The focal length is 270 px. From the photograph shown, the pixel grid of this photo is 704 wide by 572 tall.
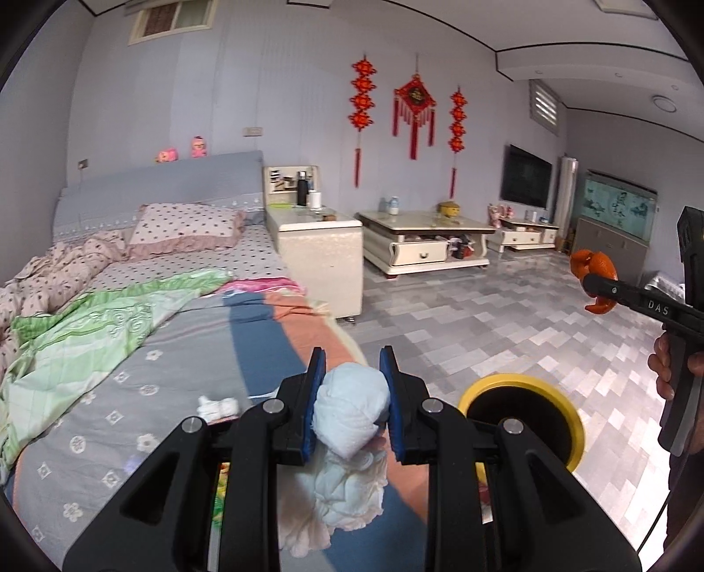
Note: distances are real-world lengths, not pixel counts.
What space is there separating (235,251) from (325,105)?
1.66 metres

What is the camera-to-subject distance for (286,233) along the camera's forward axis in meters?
1.30

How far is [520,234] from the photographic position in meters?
3.35

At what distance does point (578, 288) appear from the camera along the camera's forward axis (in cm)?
235.4

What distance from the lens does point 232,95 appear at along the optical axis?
67.07 inches

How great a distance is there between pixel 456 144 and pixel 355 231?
2239mm

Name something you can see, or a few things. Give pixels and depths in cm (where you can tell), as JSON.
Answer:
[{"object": "cream bedside cabinet", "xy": [321, 251], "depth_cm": 138.1}, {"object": "low coffee table", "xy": [427, 242], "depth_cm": 224.9}, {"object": "yellow-rimmed black bin", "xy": [524, 418]}, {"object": "bed", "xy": [132, 352], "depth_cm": 51.3}, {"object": "crumpled white tissue", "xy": [350, 409], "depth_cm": 8.6}]

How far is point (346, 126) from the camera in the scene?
2.21 m

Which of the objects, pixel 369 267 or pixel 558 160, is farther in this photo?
pixel 558 160

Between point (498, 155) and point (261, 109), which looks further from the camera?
point (498, 155)

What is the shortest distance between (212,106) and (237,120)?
0.902ft

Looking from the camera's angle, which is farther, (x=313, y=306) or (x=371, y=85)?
(x=371, y=85)

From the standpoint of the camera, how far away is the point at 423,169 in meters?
2.70

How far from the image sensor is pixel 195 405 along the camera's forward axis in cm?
41.2

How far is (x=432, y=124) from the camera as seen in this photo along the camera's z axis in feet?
8.22

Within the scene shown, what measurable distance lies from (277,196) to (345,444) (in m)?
2.14

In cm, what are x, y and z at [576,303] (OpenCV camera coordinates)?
(220.6, 17.4, 200.2)

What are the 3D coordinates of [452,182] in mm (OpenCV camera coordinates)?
(1175, -1226, 2909)
